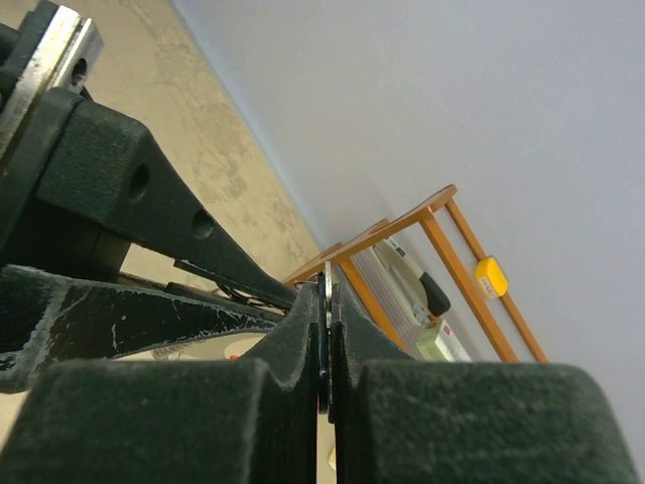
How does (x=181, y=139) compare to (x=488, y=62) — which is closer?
(x=488, y=62)

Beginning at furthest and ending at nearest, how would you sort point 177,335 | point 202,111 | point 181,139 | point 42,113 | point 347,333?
point 202,111
point 181,139
point 177,335
point 347,333
point 42,113

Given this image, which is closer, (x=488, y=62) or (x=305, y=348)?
(x=305, y=348)

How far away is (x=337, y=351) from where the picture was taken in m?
0.083

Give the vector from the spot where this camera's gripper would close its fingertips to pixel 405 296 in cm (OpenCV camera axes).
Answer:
(11.6, 5.9, 44.8)

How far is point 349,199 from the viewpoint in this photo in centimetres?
73.1

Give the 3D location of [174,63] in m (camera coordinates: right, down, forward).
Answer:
(-0.270, -0.322, 0.685)

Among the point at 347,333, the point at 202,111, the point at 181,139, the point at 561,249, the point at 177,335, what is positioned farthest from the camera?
the point at 202,111

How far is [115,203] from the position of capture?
0.075 meters

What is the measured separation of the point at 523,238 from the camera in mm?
603

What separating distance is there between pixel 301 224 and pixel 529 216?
38.9 centimetres

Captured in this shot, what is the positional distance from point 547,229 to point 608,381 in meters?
0.263

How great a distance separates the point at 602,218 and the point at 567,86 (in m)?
0.185

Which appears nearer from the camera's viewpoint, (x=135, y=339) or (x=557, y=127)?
(x=135, y=339)

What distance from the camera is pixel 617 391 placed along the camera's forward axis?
60.8 centimetres

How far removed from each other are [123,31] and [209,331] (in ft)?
2.268

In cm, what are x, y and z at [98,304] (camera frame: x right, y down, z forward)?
(-4.9, 1.2, 8.3)

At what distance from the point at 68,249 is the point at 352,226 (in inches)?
26.26

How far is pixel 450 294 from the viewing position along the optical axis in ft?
2.236

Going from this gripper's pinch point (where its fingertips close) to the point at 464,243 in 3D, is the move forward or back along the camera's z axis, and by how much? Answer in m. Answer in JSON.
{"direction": "forward", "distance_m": 0.370}

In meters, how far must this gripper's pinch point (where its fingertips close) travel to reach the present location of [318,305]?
0.034

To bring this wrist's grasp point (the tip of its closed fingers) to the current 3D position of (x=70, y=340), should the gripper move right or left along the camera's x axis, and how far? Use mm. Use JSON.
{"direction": "left", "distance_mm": 50}

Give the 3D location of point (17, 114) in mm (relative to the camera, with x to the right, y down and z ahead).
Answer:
(-59, -25, 74)

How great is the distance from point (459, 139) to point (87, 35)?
58.9 cm

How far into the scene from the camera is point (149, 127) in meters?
0.594

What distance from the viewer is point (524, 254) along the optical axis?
2.001ft

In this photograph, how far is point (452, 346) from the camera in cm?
58.7
